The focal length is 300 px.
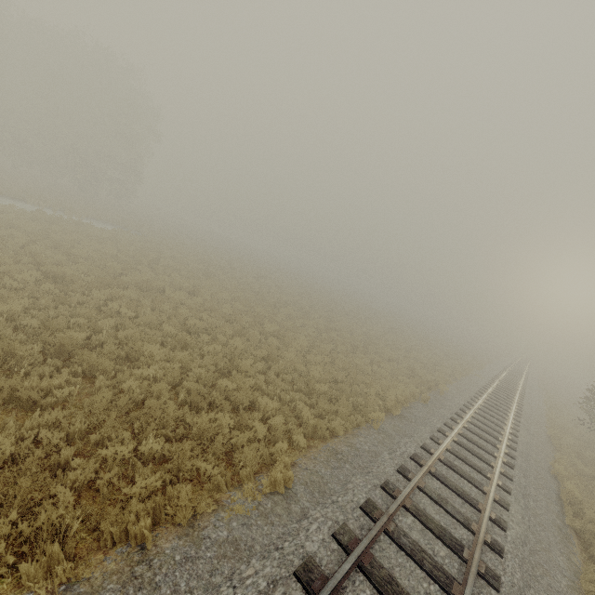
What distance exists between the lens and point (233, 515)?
5.10 meters

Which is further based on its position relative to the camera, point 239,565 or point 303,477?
point 303,477

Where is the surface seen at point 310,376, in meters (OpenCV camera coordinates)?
(0.55, 3.25, 12.18)

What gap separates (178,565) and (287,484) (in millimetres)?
2501

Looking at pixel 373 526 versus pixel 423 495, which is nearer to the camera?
pixel 373 526

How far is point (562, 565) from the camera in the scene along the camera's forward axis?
23.5ft

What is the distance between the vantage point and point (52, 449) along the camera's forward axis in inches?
213

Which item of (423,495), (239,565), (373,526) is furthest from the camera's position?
(423,495)

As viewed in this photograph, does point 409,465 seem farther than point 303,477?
Yes

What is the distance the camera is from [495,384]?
78.2ft

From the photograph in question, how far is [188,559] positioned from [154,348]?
5.99 metres

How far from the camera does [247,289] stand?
23.5 metres

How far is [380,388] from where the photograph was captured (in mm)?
13734

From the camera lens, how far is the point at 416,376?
1825cm

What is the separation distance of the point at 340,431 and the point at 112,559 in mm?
6305

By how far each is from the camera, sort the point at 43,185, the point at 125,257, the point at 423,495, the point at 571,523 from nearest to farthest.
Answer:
the point at 423,495 < the point at 571,523 < the point at 125,257 < the point at 43,185

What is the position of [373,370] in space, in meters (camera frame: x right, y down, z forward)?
(4.23, 4.08, 16.62)

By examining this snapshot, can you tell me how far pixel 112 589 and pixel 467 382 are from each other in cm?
2336

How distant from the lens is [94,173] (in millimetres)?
34250

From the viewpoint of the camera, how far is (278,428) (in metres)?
7.96

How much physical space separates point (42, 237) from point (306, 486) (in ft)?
57.3
